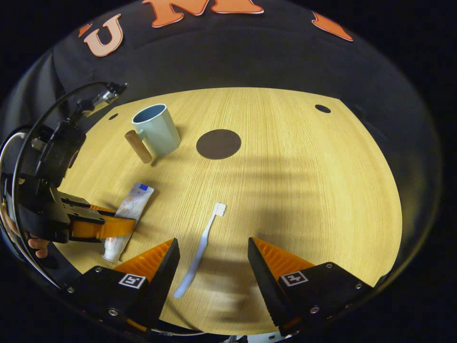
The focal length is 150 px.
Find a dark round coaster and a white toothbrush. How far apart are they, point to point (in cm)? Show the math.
Dark round coaster: at (218, 143), depth ≈ 31.4 cm
White toothbrush: at (220, 206), depth ≈ 22.5 cm
Gap across the image ≈ 12.9 cm
Depth gap = 31.4 - 22.5 = 8.9 cm
Total distance = sqrt(gap across the image^2 + depth gap^2) = sqrt(12.9^2 + 8.9^2) = 15.7 cm
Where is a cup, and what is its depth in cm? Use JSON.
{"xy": [157, 134], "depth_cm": 28.1}
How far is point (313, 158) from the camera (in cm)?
24.7
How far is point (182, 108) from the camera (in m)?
0.46
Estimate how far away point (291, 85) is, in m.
0.41
